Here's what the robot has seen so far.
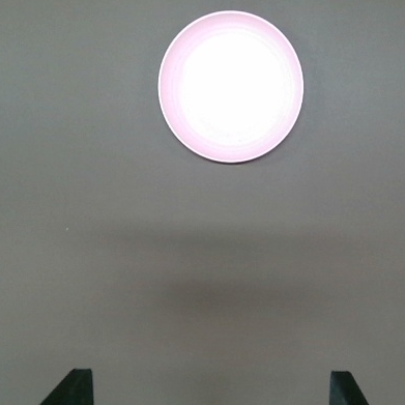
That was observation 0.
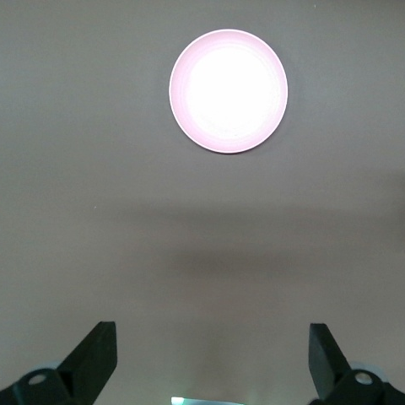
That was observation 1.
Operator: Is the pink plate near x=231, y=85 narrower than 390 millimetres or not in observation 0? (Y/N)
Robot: Y
